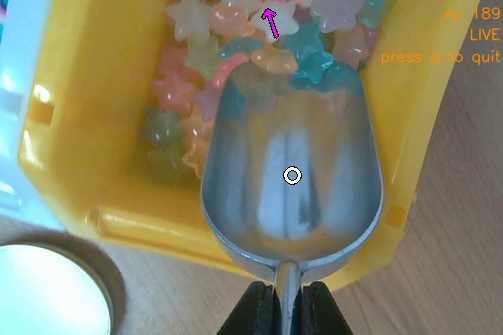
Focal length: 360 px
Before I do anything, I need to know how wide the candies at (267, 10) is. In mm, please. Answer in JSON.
{"value_mm": 18}

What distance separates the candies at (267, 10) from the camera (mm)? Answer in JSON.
{"value_mm": 162}

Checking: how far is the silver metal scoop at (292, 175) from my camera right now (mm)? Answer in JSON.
{"value_mm": 120}

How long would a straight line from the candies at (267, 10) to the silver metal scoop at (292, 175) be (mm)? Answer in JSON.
{"value_mm": 86}

